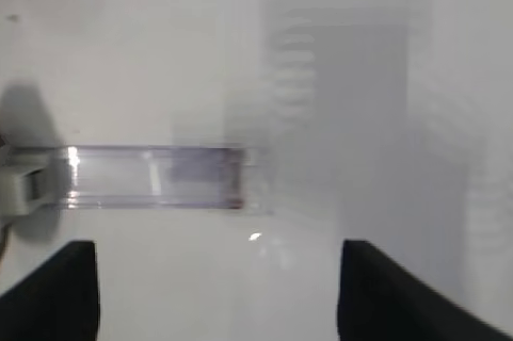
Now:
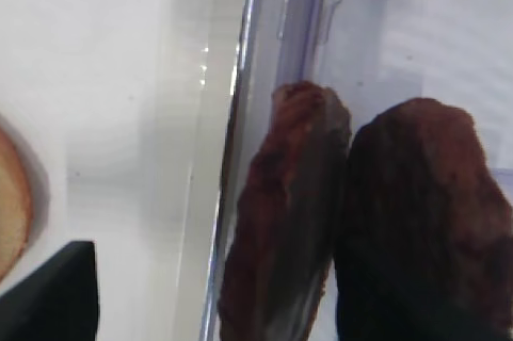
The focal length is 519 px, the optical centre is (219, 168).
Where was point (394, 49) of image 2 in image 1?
[5, 68]
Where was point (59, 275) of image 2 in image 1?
on the gripper
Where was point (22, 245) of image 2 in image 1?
out of view
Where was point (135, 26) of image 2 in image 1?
out of view
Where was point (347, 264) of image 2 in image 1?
on the gripper
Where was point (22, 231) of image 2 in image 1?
out of view
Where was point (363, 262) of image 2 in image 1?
on the gripper
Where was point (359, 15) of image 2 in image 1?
out of view
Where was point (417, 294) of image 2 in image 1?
on the gripper
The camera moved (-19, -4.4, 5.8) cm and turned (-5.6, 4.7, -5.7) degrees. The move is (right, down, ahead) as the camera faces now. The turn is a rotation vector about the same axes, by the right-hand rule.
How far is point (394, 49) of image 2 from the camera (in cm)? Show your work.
In image 1: (5, 68)
Lens distortion: small
Without the rotation = (5, 68) rotated by (5.6, -4.7, 5.7) degrees = (-39, -15)
Parallax in x = -39 - 394 = -433 px
Pixels from centre = -39 - 219 = -258 px
Depth = (focal length * move right - pixels from centre * move ahead) / parallax = (519 * (-19) - (-258) * 5.8) / (-433) = (-9861 - (-1496.4)) / (-433) = -8364.6 / (-433) = 19.3 cm
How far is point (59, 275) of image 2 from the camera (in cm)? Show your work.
In image 1: it moves with the camera, so can't triangulate
Depth: about 9.9 cm
